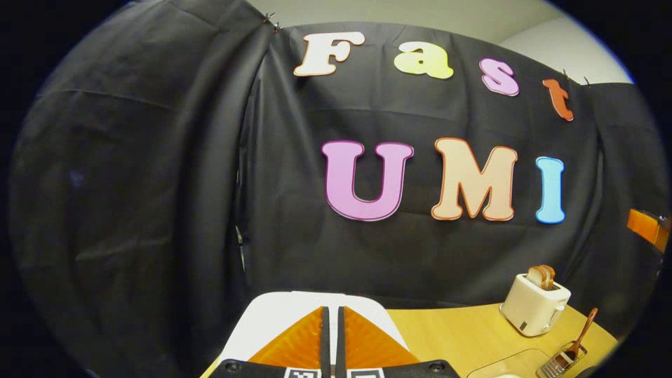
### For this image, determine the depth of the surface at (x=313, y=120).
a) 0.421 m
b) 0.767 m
b)

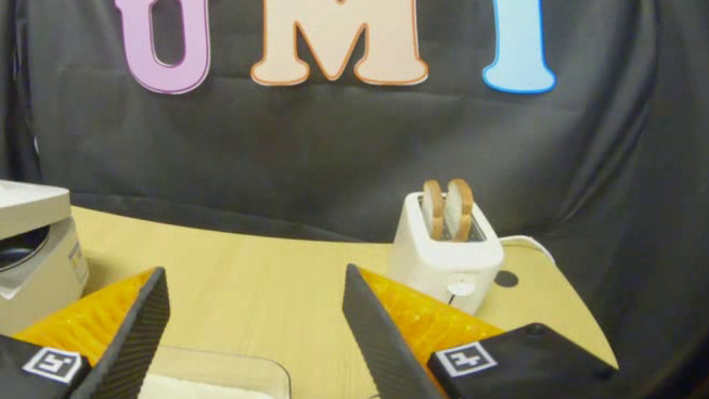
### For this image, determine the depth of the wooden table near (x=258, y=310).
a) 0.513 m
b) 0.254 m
a)

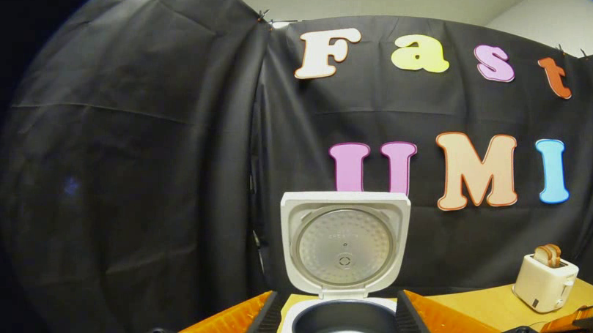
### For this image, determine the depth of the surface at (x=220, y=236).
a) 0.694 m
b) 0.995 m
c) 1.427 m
a)

